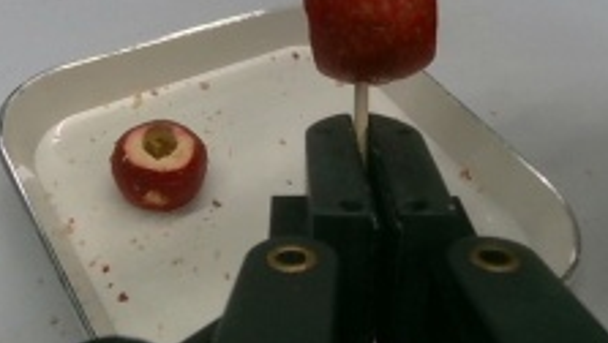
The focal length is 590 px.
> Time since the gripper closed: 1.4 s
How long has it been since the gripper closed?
It has been 1.4 s since the gripper closed.
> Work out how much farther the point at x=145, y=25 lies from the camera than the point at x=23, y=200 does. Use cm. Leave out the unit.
8.6
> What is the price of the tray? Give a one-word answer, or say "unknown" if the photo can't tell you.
Unknown
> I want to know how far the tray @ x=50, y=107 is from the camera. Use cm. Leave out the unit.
20.0
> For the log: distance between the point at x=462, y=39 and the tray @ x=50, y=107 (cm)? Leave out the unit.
19.0
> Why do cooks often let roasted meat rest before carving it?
Resting helps the meat hold on to more of its juices when it is cut.
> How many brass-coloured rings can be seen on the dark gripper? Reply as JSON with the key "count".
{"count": 2}
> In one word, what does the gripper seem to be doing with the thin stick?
Holding
